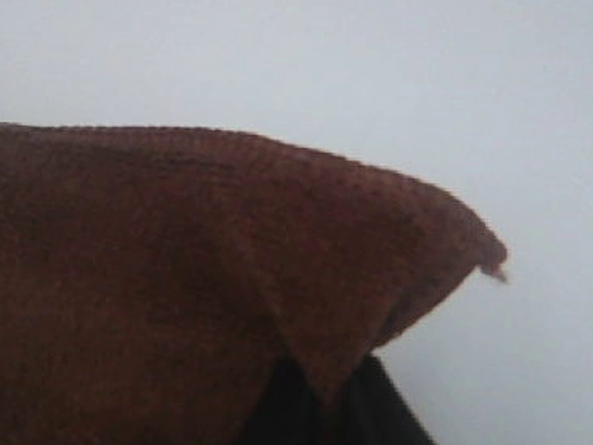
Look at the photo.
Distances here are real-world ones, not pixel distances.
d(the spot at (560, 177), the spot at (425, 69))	6.8 cm.
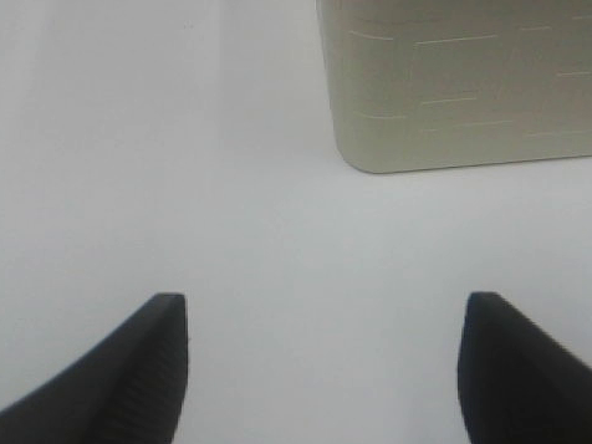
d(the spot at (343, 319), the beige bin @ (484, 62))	18.1 cm.
